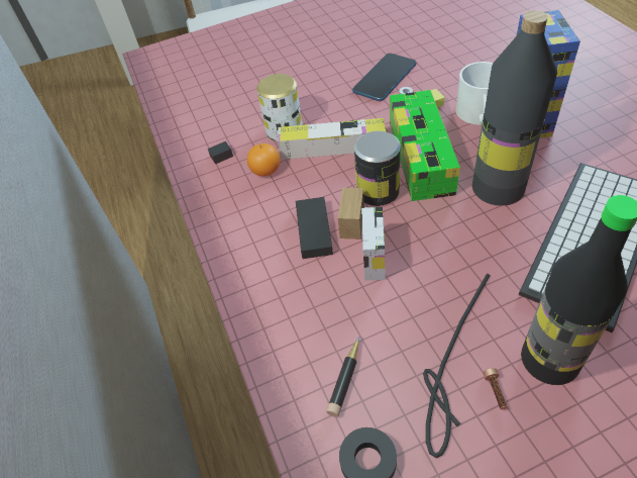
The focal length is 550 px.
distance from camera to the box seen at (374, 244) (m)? ~0.797 meters
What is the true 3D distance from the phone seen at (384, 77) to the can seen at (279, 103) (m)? ~0.283 meters
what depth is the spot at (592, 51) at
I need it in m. ~1.169 meters
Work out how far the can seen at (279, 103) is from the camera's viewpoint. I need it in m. ~1.003 meters
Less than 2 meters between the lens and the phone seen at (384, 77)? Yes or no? Yes
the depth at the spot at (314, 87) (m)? ~1.182 meters
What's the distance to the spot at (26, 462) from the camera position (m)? ~0.568 meters
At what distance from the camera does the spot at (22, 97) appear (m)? ~1.196 meters
